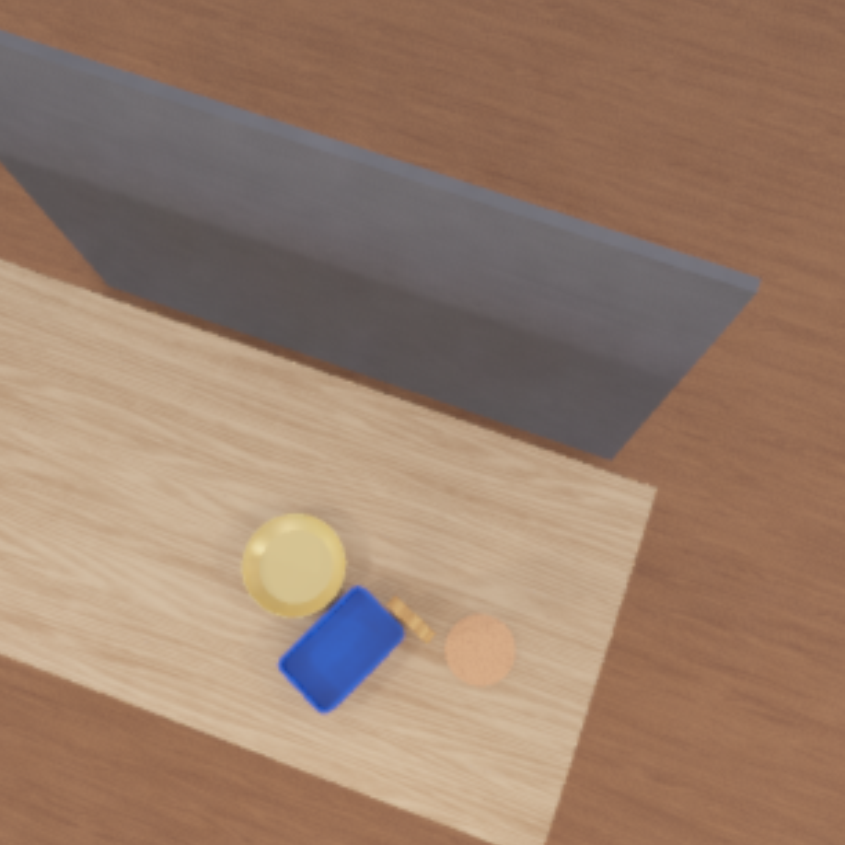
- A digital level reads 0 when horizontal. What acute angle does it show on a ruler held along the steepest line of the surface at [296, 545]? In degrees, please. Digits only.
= 2
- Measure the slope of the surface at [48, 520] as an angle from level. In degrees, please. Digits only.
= 0
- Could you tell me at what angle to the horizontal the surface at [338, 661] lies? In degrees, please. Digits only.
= 0
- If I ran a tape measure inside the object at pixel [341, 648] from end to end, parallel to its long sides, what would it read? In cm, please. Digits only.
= 14
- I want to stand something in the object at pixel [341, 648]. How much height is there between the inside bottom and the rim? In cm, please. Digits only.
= 2
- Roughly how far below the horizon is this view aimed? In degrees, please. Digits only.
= 75
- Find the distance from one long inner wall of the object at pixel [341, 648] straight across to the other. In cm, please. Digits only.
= 8
